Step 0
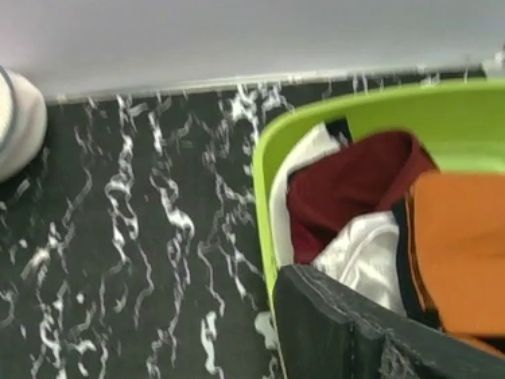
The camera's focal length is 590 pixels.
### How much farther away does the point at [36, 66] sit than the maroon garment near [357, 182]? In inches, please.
Looks like 7.5 in.

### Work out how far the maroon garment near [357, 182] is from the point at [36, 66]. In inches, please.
Straight line: 15.9 in.

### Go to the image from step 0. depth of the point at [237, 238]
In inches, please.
Maybe 21.7 in.

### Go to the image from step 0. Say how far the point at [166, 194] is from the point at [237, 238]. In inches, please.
Best guess: 3.4 in.

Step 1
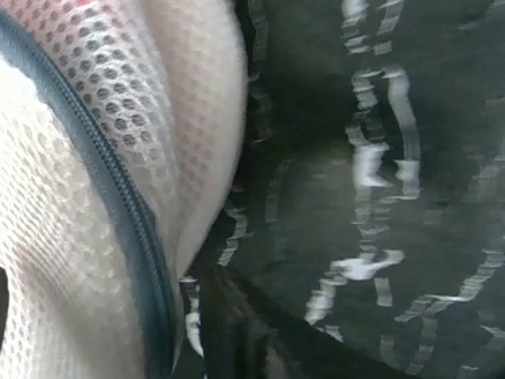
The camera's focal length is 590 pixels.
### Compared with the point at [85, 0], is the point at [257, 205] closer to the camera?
no

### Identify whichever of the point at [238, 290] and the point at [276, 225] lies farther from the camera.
The farther one is the point at [276, 225].

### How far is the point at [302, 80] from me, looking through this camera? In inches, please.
Its depth is about 8.0 in.

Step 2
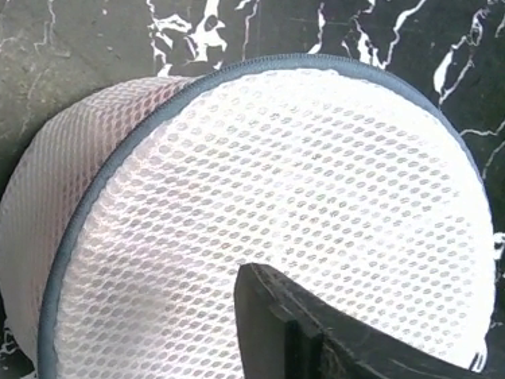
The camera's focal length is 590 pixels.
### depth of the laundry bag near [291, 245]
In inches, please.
I'd estimate 7.6 in.

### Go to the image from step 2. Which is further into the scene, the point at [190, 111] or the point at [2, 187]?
I'd go with the point at [2, 187].

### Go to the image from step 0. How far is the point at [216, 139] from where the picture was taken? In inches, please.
It's roughly 24.5 in from the lens.

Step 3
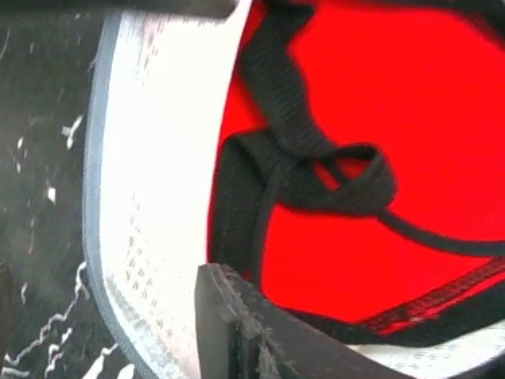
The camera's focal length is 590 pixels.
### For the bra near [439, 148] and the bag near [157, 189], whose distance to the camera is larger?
I think the bra.

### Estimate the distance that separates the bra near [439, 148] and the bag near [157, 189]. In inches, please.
Just about 3.6 in.

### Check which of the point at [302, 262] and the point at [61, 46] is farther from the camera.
That's the point at [61, 46].

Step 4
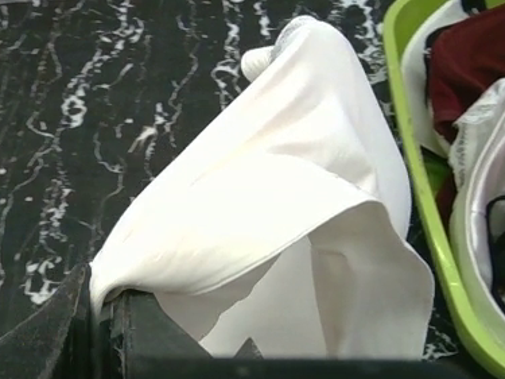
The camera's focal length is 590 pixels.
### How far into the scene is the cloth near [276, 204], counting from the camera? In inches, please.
Looks like 5.6 in.

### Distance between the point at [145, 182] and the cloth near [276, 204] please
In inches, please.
My estimate is 15.8 in.

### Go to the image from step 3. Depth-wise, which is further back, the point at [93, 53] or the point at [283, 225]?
The point at [93, 53] is farther.

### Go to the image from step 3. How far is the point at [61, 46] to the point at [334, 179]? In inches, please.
6.8 in

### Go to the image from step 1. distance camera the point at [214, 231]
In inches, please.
9.3 in.

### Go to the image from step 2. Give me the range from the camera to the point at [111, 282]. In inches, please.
Looks like 6.3 in.

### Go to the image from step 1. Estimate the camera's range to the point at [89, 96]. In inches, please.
The point at [89, 96] sits about 5.2 in away.

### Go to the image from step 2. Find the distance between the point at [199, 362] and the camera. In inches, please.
About 7.2 in.

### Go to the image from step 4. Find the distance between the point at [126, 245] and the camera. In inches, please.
The depth is 5.1 in.

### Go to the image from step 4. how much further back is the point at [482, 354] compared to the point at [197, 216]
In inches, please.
About 9.3 in.

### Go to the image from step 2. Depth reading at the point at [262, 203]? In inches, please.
Maybe 7.1 in.

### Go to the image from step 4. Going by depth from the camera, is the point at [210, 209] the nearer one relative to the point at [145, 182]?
yes

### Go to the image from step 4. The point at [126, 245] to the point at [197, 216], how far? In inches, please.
Approximately 0.7 in.

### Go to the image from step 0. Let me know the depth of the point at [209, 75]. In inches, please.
26.5 in.

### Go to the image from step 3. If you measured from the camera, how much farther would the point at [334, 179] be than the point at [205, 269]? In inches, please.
It's 2.8 in deeper.

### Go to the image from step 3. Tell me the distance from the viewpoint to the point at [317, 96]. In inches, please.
Maybe 8.2 in.

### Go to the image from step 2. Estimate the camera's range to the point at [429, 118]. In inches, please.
About 7.6 in.

